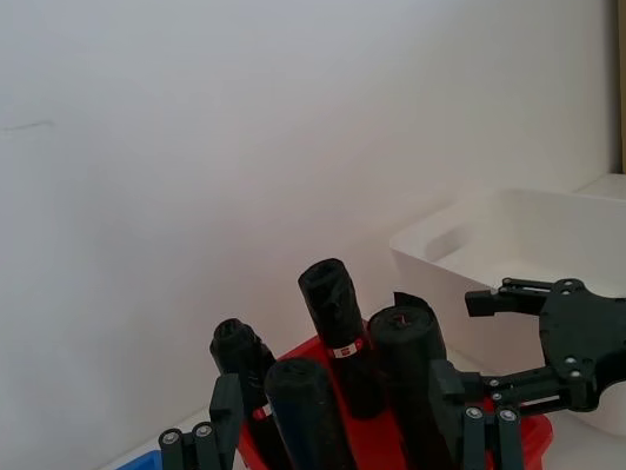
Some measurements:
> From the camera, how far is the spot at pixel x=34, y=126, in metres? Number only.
0.416
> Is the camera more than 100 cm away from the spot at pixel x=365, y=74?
No
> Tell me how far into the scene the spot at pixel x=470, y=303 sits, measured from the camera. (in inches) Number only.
13.2
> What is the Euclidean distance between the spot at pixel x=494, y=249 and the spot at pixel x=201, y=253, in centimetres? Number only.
38.1
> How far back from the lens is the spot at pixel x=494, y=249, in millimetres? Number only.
618
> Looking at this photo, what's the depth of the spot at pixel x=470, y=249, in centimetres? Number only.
60.7
